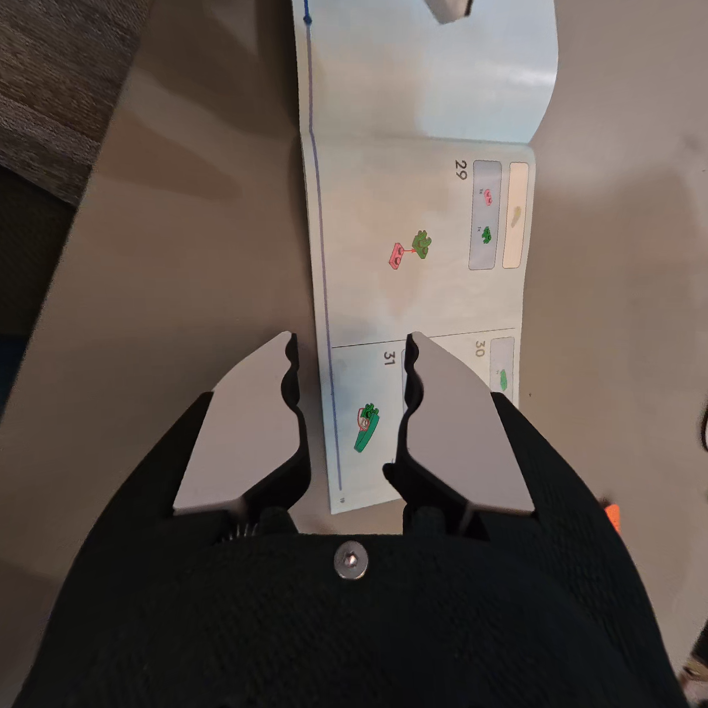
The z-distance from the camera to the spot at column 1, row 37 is 60.9 centimetres.
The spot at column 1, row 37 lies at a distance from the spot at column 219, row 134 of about 99.0 centimetres.
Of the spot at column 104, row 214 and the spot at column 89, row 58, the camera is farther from the spot at column 89, row 58.
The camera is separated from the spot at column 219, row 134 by 12.7 centimetres.
